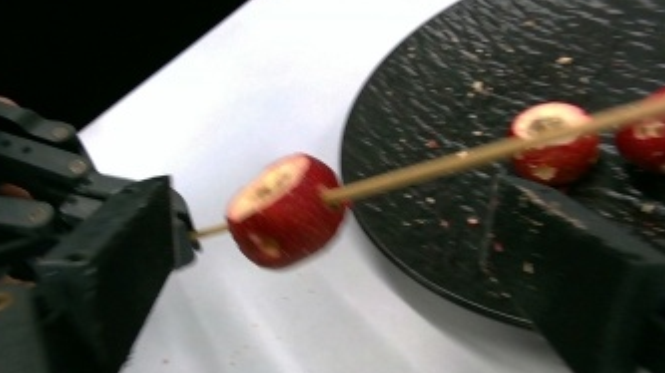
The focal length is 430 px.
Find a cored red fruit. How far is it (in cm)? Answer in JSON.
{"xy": [282, 222], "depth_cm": 10.5}
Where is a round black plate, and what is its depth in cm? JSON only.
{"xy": [594, 28], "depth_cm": 20.0}
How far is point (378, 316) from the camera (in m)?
0.174
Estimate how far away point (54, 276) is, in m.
0.062
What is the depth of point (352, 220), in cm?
21.4
